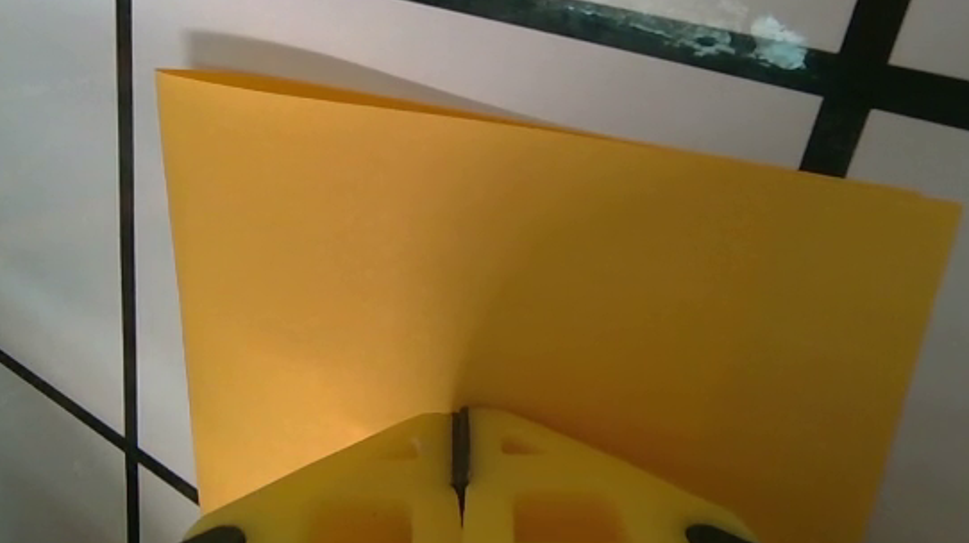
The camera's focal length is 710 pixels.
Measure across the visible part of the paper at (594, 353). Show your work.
Real size ≈ 9.7 cm
Endpoints: (179, 283), (900, 406)
Apparent size = √((900 − 179)² + (406 − 283)²) = 731 px
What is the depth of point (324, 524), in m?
0.07
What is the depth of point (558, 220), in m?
0.08
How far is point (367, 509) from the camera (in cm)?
7.0
